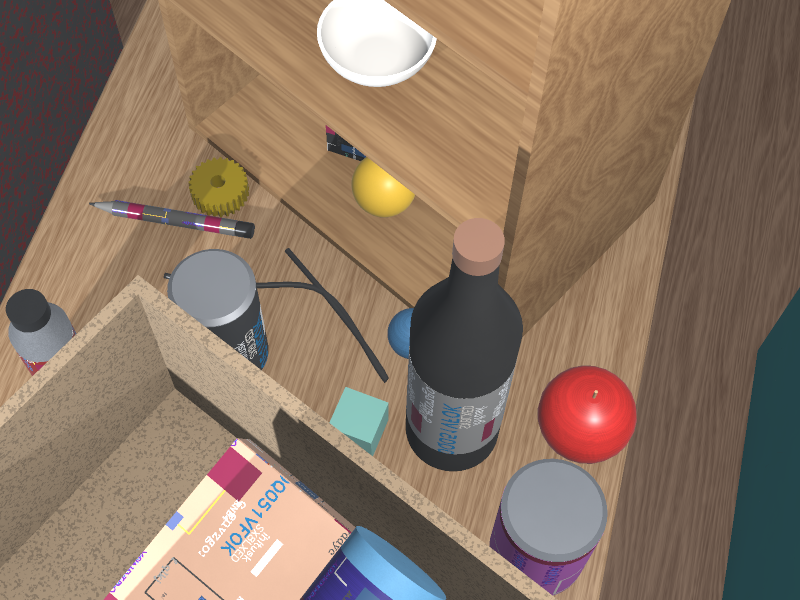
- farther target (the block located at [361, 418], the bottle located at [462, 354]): the block
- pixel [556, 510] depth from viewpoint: 82.2 cm
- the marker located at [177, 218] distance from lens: 103.9 cm
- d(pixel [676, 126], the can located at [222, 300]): 38.5 cm
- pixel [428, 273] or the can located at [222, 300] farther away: pixel [428, 273]
